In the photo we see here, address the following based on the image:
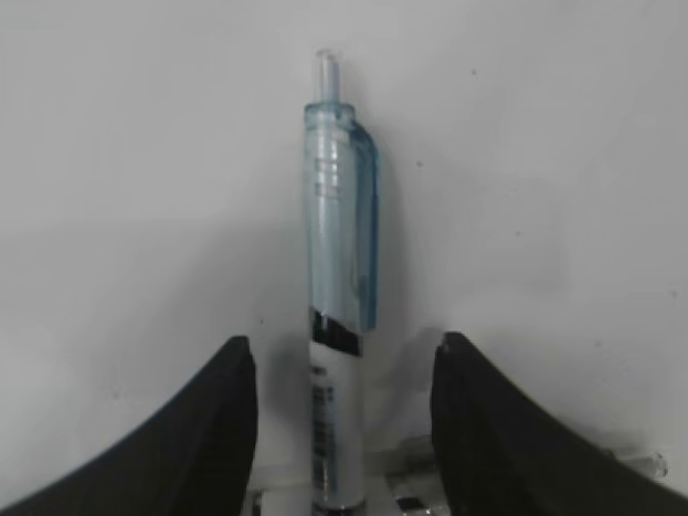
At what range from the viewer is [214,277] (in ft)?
0.418

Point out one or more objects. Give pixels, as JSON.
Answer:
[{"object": "clear-blue pen", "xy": [338, 269]}]

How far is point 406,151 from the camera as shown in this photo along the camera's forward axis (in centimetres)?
12.3

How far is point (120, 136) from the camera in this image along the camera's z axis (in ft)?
0.398

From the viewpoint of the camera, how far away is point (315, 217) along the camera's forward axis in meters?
0.115

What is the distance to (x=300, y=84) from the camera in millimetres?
120

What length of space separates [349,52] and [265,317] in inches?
2.51

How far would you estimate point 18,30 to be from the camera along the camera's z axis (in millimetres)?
117

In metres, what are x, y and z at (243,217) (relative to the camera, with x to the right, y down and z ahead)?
(-0.023, -0.009, 0.125)

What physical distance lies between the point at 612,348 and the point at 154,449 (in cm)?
10.8

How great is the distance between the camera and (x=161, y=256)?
0.415 ft

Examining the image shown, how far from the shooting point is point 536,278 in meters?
0.129

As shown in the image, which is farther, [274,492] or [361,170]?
[274,492]

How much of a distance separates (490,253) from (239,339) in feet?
0.200

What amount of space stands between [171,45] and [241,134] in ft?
0.078

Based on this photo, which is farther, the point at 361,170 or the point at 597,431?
the point at 597,431

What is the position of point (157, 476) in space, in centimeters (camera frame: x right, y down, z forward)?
(-2.3, 2.7, 7.0)
